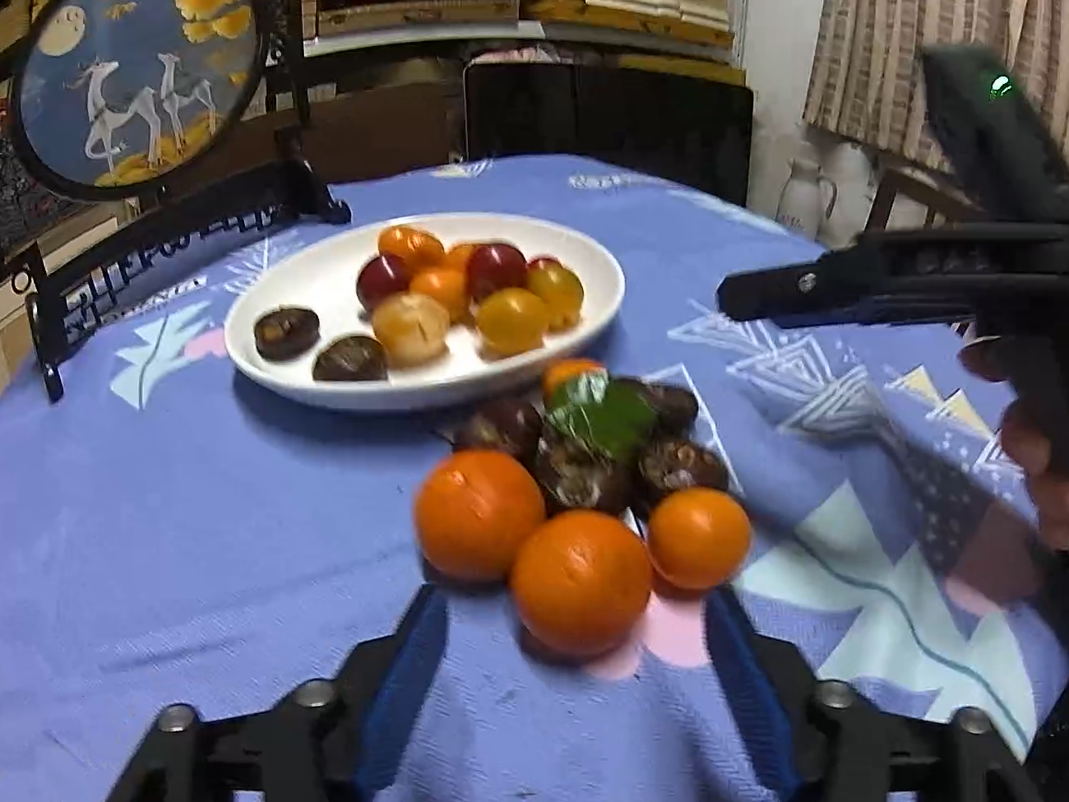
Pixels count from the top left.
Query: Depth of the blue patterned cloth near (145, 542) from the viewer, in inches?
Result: 7
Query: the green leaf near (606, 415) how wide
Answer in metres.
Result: 0.04
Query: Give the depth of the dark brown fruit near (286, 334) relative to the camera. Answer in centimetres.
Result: 26
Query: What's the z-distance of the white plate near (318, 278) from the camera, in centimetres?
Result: 33
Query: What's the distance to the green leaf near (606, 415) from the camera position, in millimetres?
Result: 203
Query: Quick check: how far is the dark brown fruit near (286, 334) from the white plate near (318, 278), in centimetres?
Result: 10
